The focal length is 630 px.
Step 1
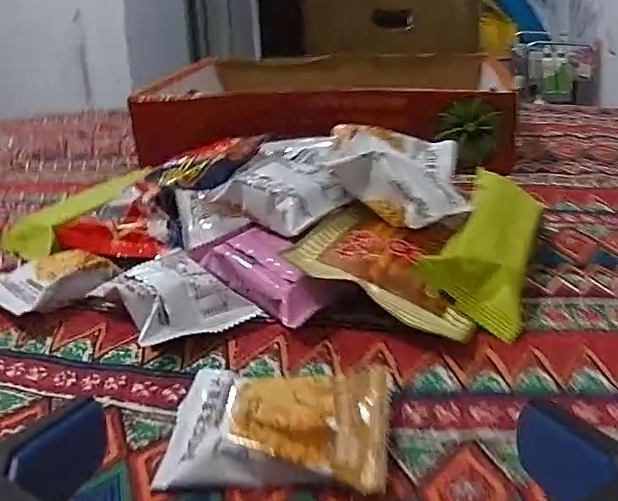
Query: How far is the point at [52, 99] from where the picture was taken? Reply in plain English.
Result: I'd estimate 301.7cm.
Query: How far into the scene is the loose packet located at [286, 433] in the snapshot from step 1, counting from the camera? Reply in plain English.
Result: Approximately 21.5cm.
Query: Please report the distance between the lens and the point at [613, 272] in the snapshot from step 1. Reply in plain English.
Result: It's roughly 33.5cm from the lens.
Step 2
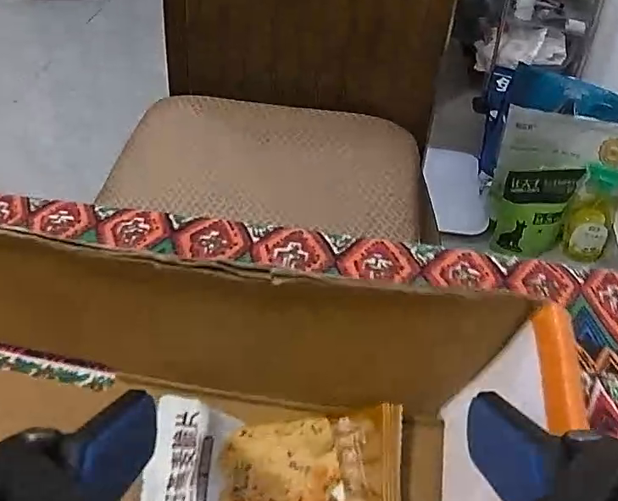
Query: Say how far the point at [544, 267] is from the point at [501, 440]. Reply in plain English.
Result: 17.2cm or so.
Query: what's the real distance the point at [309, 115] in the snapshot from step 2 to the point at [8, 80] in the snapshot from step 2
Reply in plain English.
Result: 141.4cm or so.
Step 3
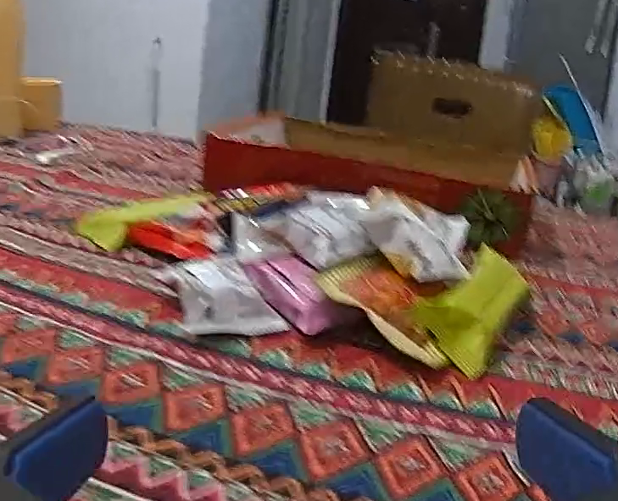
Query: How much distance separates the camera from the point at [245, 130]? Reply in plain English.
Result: Around 72.3cm.
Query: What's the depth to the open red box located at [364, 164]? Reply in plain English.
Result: Approximately 58.7cm.
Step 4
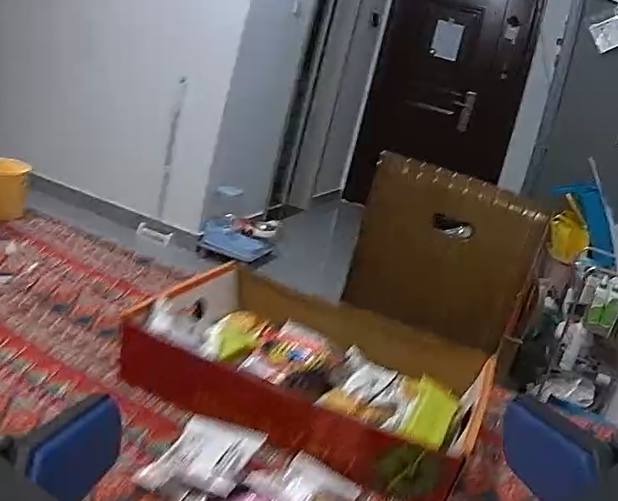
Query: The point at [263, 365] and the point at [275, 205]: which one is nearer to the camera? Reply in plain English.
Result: The point at [263, 365] is closer to the camera.
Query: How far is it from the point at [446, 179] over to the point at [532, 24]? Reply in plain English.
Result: They're about 376.8cm apart.
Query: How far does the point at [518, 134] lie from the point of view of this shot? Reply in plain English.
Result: 469.3cm, roughly.
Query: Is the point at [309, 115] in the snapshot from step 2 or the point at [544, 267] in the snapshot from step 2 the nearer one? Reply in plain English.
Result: The nearer one is the point at [544, 267] in the snapshot from step 2.
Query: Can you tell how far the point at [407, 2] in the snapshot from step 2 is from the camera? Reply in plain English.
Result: I'd estimate 73.2cm.
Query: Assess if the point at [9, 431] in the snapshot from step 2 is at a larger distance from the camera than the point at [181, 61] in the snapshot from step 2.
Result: No.
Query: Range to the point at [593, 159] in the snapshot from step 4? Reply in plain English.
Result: It's about 288.2cm away.
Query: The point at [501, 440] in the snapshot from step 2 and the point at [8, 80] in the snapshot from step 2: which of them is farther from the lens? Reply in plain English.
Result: The more distant is the point at [8, 80] in the snapshot from step 2.
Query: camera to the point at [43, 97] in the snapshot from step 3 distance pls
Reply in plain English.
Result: It's roughly 93.7cm from the lens.
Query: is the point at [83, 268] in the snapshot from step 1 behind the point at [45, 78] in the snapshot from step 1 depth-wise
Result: No.
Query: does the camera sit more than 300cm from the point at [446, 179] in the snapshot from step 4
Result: No.
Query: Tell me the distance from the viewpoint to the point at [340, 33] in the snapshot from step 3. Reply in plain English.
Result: 500.2cm.
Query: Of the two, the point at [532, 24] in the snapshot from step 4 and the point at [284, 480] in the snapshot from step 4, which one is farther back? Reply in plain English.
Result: That would be the point at [532, 24] in the snapshot from step 4.
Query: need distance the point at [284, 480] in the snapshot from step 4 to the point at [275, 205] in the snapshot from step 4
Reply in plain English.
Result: About 381.3cm apart.
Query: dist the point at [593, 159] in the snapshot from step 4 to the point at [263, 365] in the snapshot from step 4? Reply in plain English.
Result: I'd say 275.5cm.
